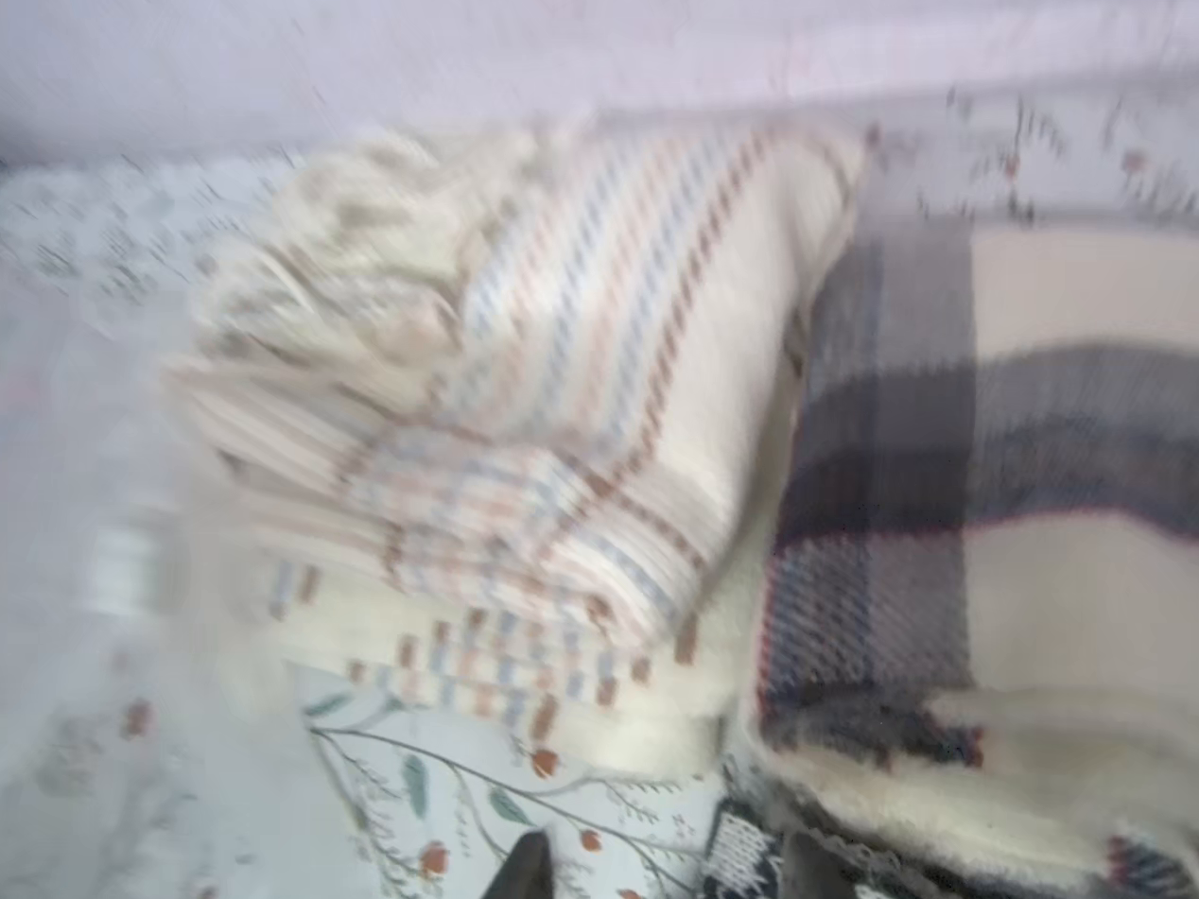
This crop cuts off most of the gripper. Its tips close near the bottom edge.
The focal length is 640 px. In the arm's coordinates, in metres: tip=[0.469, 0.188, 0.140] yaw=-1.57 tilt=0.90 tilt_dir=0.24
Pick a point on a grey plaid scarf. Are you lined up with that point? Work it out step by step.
Grey plaid scarf: at (1141, 467)
Going straight down, the gripper lands at: (759, 846)
Gap right in the image: about 0.101 m
Gap up in the image: about 0.081 m
Image right, in the arm's axes = (cos(yaw), sin(yaw)) = (cos(-1.57), sin(-1.57)) = (0.001, -1.000)
Image up, in the arm's axes = (-sin(yaw), cos(yaw)) = (1.000, 0.001)
Move = gap right * image right + gap up * image up = 0.101 * (0.001, -1.000) + 0.081 * (1.000, 0.001) = (0.081, -0.101) m
Goal = tip + move = (0.469, 0.188) + (0.081, -0.101) = (0.550, 0.087) m
Distance to move = sqrt(0.081^2 + (-0.101)^2) = 0.129 m
Lined up (within 0.02 m)? 0.129 >= 0.02, so no
